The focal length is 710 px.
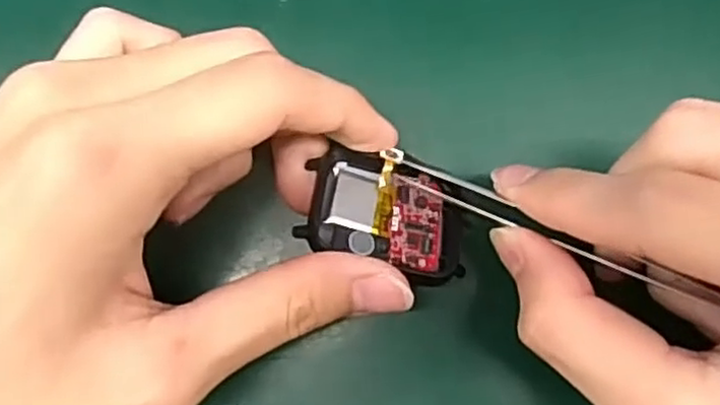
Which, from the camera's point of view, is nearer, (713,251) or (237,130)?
(713,251)

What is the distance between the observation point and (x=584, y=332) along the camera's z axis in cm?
16.7

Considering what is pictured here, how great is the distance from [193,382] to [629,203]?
0.355 ft

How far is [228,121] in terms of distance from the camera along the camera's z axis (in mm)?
163

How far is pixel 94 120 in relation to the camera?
5.75 inches

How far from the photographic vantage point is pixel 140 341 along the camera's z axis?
0.164 metres

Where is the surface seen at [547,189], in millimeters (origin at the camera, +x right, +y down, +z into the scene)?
(47, -3, 179)

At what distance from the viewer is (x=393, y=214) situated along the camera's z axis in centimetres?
20.4

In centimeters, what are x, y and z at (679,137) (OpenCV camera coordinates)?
(7.3, -1.5, 16.2)

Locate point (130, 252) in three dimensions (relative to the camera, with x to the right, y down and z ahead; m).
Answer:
(-0.051, 0.011, 0.159)

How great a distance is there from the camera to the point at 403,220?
20.4 centimetres

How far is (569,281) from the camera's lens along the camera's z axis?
17.4 centimetres

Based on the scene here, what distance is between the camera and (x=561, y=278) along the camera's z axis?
17.5 cm

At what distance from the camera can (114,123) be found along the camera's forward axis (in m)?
0.148

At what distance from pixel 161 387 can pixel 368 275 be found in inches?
2.22

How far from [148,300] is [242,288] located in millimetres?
22

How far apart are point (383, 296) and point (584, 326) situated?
1.99 inches

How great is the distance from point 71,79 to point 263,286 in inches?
2.56
